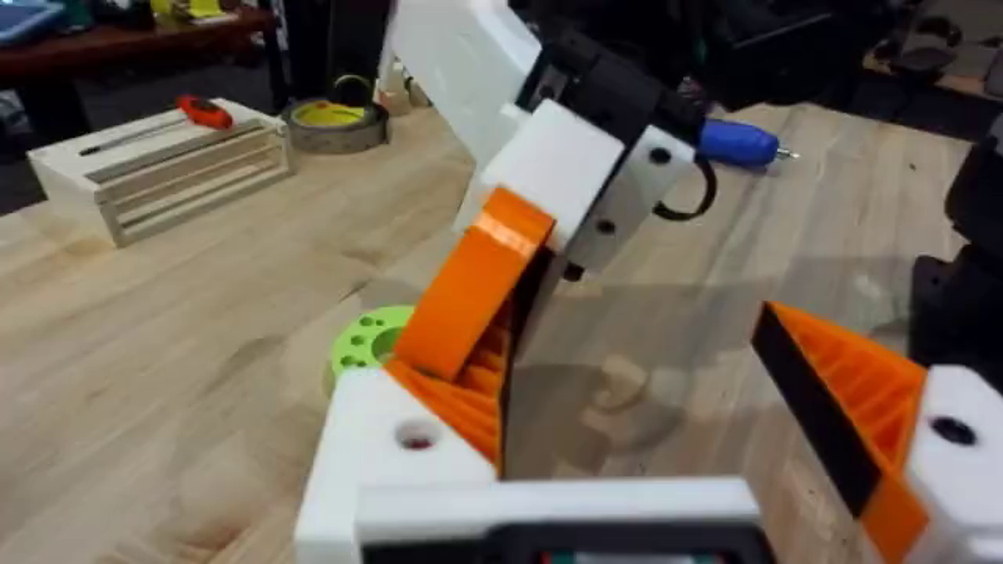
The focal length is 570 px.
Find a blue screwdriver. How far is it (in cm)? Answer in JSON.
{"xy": [737, 143], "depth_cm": 64.2}
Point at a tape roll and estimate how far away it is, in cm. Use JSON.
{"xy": [333, 127], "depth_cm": 62.0}
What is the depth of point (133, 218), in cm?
47.8
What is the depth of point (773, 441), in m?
0.355
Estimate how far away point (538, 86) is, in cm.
20.4
